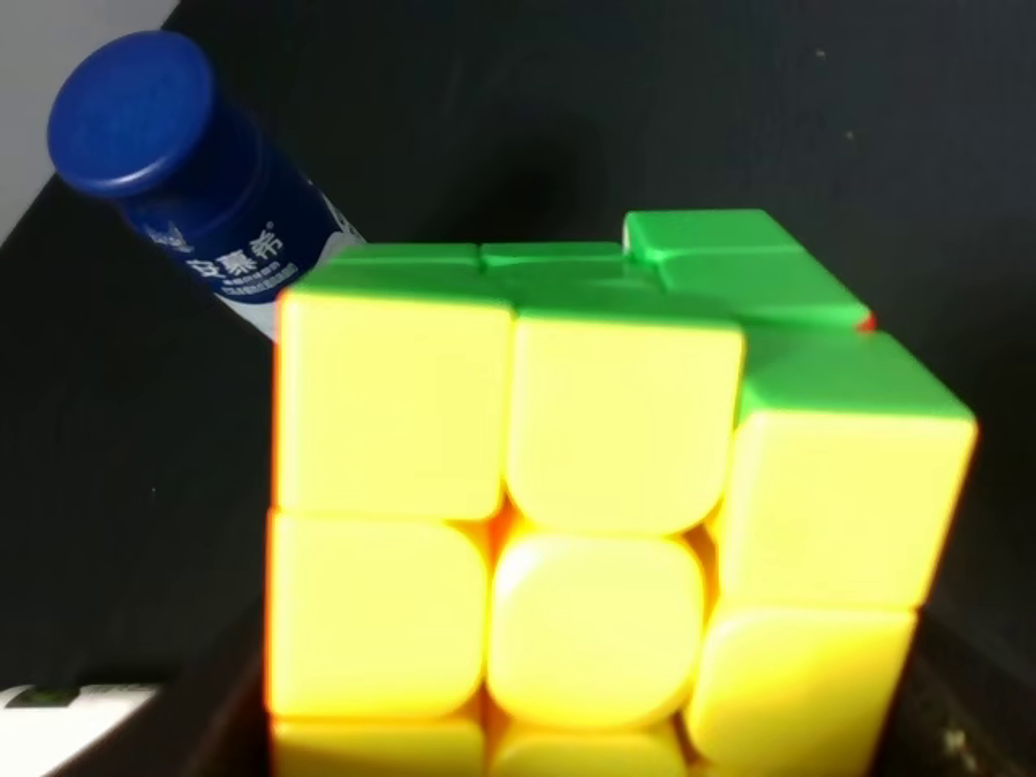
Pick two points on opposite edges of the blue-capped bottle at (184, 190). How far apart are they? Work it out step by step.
Real size: about 4.5 cm
Edges: (144, 235), (250, 120)
Apparent size = sqrt((250 - 144)^2 + (235 - 120)^2) = 156 px
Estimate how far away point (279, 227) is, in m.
0.292
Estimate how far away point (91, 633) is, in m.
0.415
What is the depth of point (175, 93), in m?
0.246
